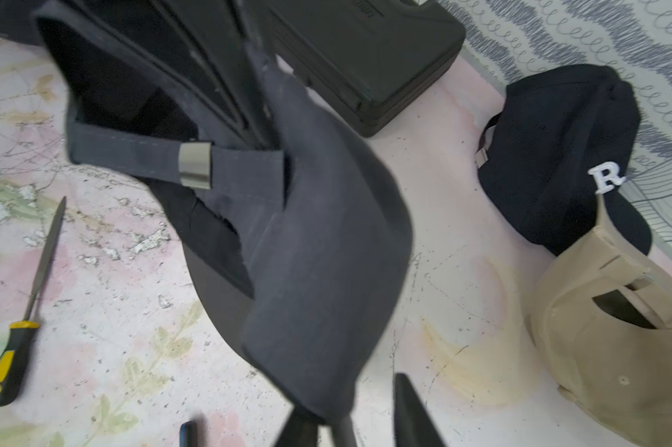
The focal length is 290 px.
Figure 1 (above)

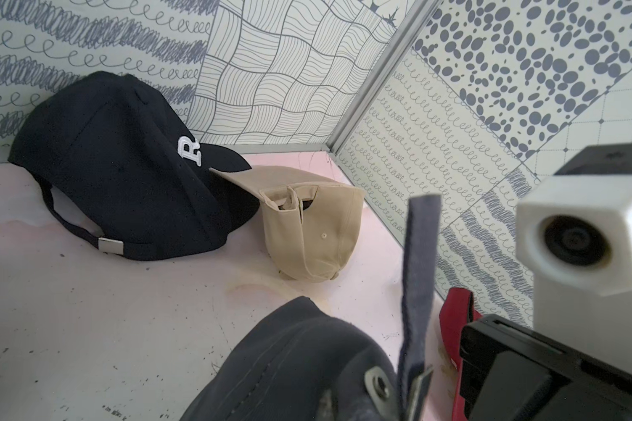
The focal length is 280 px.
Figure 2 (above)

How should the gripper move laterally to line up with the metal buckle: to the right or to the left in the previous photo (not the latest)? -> left
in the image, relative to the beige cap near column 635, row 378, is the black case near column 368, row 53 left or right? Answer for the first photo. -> left
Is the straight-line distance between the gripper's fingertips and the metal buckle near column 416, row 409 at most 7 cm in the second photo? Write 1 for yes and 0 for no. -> 1
